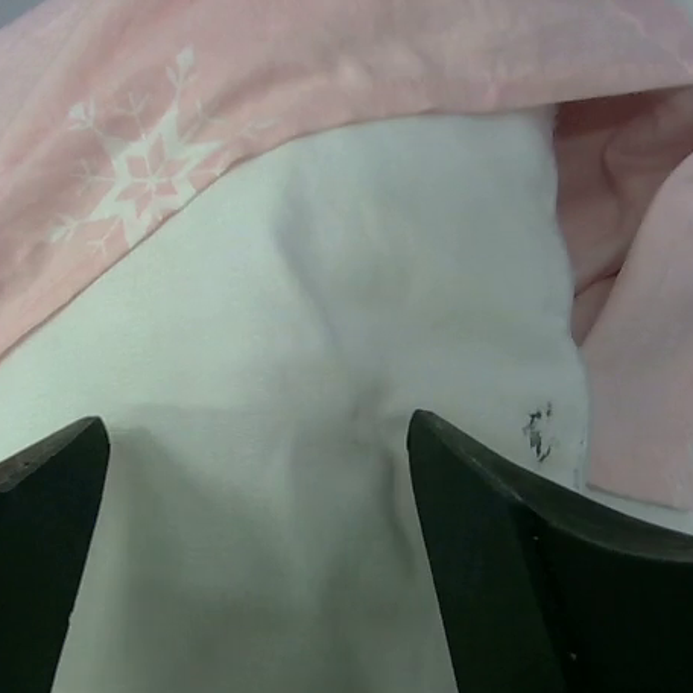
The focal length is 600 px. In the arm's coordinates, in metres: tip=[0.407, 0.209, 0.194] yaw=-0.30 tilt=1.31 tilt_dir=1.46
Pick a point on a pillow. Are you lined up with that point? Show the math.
Pillow: at (321, 362)
Going straight down, the gripper lands at: (257, 428)
Gap right in the picture ≈ 0.015 m
Gap up in the picture ≈ 0.016 m
Picture right, in the arm's axes = (cos(yaw), sin(yaw)) = (cos(-0.30), sin(-0.30)) = (0.955, -0.296)
Picture up, in the arm's axes = (-sin(yaw), cos(yaw)) = (0.296, 0.955)
Move = gap right * picture right + gap up * picture up = 0.015 * (0.955, -0.296) + 0.016 * (0.296, 0.955) = (0.019, 0.011) m
Goal = tip + move = (0.407, 0.209) + (0.019, 0.011) = (0.426, 0.220) m
Length of the move = sqrt(0.019^2 + 0.011^2) = 0.022 m
Lined up (within 0.02 m)? 0.022 >= 0.02, so no
